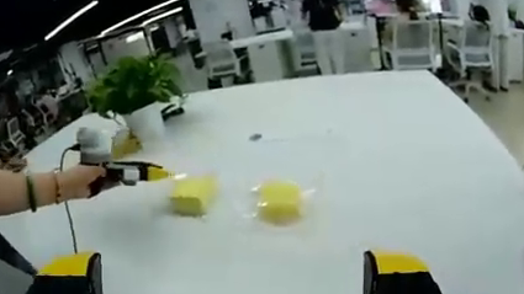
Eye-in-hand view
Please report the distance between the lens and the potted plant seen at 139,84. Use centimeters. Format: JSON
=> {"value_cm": 87.3}
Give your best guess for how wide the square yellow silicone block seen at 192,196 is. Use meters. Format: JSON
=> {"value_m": 0.091}
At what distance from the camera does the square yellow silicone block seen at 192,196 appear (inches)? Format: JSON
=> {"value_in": 19.8}
